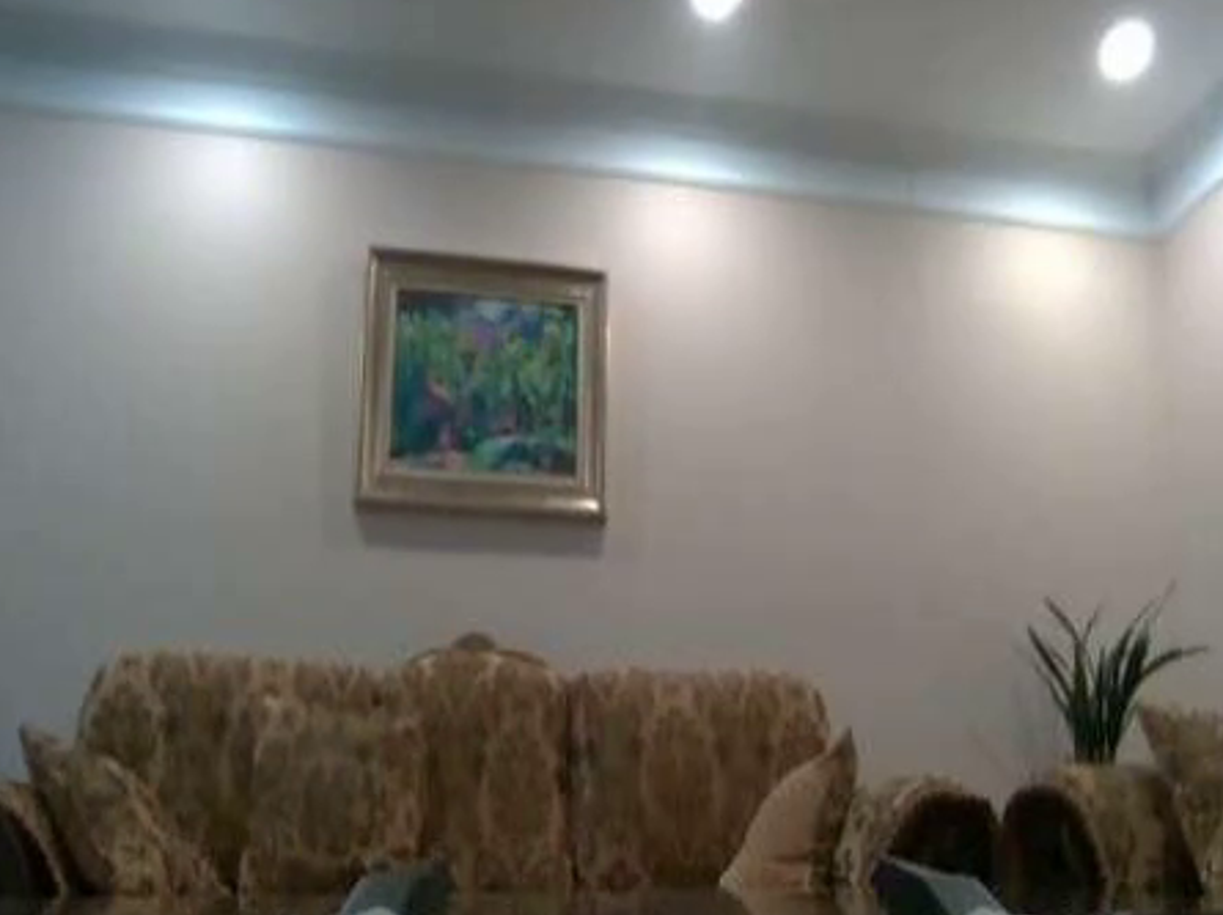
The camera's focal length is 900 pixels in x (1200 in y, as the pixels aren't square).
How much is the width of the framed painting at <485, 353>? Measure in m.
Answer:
Best guess: 0.778 m.
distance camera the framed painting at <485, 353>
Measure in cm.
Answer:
Its depth is about 292.6 cm.
